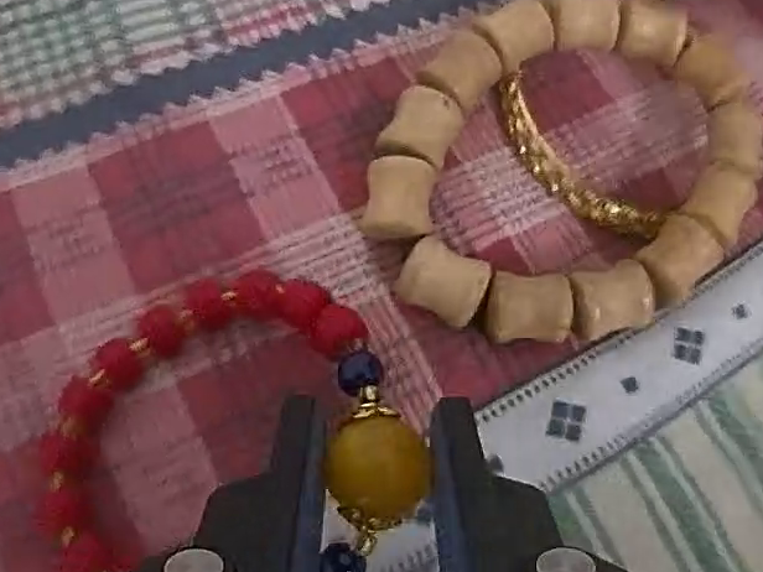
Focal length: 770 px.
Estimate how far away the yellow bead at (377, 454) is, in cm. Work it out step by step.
Physical size ≈ 1.7 cm
Edge pixels: (377, 412), (377, 519)
Size in the image = 519 - 412 = 107 px
Distance = focal length * physical size / size in the image = 770 * 1.7 / 107 = 12.2 cm
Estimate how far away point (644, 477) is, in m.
0.138
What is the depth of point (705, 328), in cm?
15.3
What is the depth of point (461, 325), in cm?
14.4
